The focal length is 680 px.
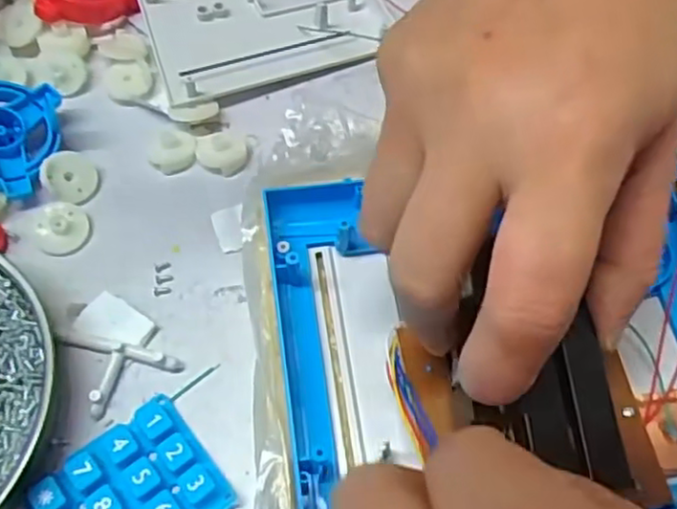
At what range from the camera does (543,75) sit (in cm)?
15.6

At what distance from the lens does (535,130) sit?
0.155 m

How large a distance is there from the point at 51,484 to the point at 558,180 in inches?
7.62

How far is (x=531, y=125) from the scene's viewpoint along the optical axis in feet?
0.509

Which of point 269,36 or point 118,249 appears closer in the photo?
point 118,249

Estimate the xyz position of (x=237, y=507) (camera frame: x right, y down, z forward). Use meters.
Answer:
(-0.035, 0.089, 0.238)

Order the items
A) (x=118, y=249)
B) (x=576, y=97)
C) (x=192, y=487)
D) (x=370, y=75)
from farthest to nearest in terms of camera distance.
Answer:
(x=370, y=75)
(x=118, y=249)
(x=192, y=487)
(x=576, y=97)

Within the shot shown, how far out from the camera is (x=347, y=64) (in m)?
0.344

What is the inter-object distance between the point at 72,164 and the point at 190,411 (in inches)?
4.97

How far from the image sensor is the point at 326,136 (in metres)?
0.298

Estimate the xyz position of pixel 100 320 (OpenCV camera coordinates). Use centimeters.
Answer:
(-9.4, 2.6, 27.0)

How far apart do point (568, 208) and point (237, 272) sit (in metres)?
0.165

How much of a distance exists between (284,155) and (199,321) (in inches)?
3.18

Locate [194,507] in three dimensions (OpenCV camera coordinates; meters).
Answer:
(-0.049, 0.086, 0.231)

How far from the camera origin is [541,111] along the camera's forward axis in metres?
0.154

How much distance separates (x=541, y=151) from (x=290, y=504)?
131 mm

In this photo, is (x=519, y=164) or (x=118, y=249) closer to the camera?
(x=519, y=164)

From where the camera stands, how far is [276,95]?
335 millimetres

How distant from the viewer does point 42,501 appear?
230mm

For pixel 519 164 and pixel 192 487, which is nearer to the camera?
pixel 519 164

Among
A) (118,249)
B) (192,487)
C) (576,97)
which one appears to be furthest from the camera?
(118,249)

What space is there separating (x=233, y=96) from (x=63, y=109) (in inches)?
3.22

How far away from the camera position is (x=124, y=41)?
1.118 feet
